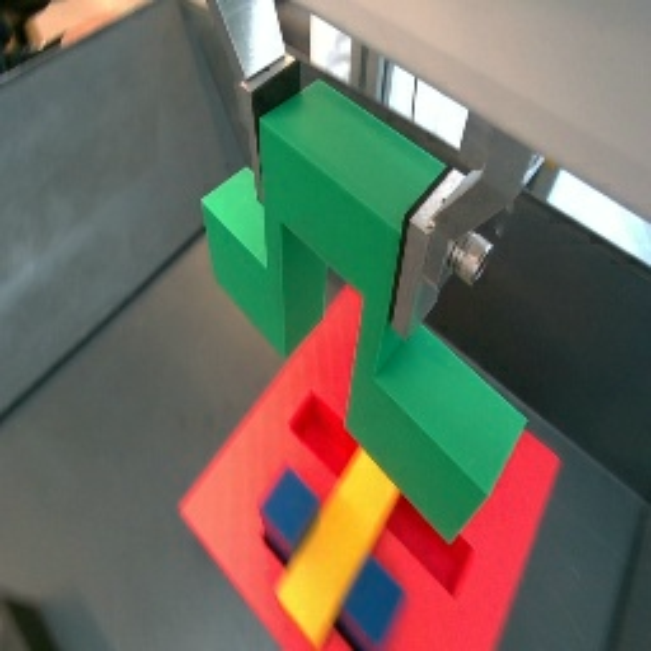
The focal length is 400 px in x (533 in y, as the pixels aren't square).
estimated depth of the spot at 268,372: 43.7 cm
which farther the spot at 268,222 or the spot at 207,553: the spot at 207,553
more distant: the spot at 273,225 or the spot at 596,380: the spot at 596,380
camera depth of the spot at 581,568: 35.2 cm
the spot at 639,319 distance from viewpoint: 31.6 cm
